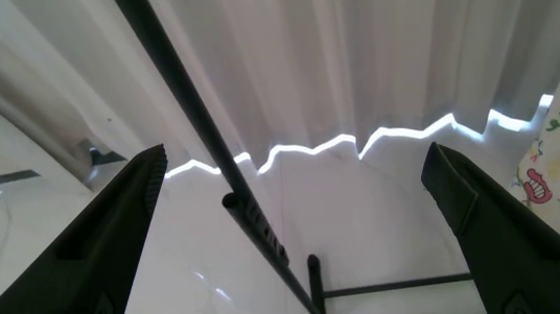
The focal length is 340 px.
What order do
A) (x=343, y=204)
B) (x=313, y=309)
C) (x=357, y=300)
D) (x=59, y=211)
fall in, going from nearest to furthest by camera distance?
(x=313, y=309), (x=357, y=300), (x=343, y=204), (x=59, y=211)

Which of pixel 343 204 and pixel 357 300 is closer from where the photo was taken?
pixel 357 300

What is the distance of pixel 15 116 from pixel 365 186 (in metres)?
1.257

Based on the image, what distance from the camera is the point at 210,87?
1050 millimetres

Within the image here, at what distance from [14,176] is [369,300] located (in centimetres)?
165.9

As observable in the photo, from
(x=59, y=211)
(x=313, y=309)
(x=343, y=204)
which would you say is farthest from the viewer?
(x=59, y=211)

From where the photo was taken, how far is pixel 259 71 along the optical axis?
103.9 cm

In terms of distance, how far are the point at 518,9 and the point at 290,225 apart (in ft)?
2.935

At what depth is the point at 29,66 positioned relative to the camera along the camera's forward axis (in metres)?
1.050

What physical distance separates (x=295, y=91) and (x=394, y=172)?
0.449 meters

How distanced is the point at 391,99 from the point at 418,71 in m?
0.129

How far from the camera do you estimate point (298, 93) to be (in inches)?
43.60

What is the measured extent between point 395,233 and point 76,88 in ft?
3.657

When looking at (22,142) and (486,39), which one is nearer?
(486,39)

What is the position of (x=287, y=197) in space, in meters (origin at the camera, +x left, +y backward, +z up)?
(-0.029, -1.232, -0.148)

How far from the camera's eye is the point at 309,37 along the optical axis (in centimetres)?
95.0

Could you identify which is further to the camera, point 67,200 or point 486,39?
point 67,200

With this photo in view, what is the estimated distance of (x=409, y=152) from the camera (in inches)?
47.90

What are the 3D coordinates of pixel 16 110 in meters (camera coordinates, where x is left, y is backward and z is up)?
(0.928, -1.156, 0.166)

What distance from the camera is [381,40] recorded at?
0.963m

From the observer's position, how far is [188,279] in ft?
3.747

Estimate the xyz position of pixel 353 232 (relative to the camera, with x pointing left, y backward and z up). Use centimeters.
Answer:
(-24.2, -111.9, -24.7)

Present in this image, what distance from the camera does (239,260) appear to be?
114.2 centimetres
